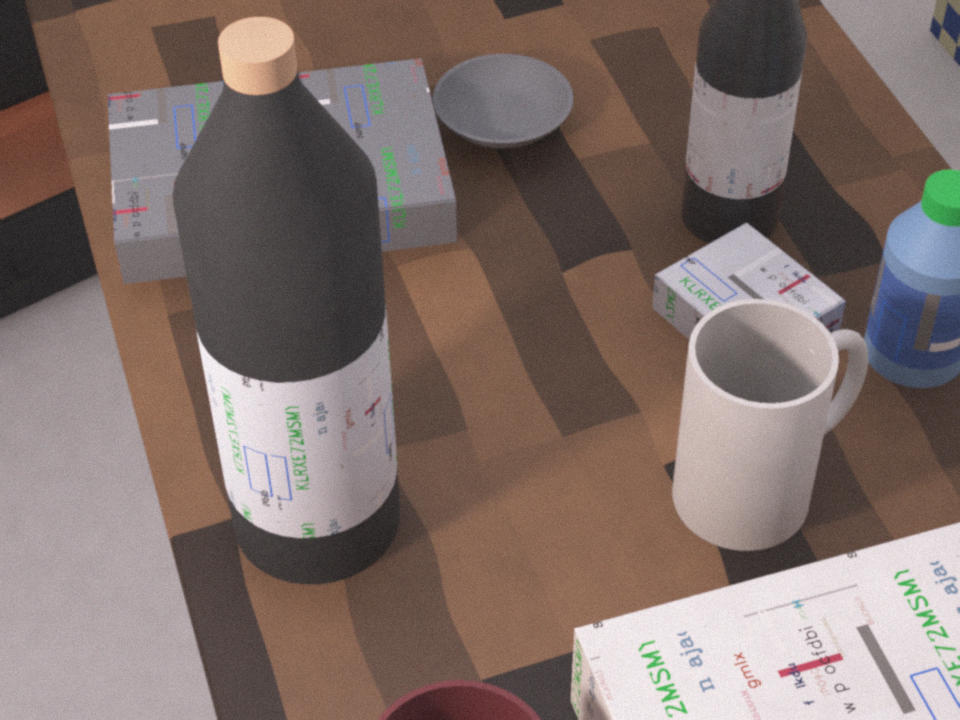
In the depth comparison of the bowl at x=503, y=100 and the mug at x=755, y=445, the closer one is the mug.
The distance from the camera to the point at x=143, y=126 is one hundred nine centimetres.
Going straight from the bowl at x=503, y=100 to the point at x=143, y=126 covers twenty-three centimetres.
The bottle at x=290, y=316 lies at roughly seventy-five centimetres from the camera.
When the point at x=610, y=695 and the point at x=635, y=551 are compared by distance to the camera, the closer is the point at x=610, y=695.
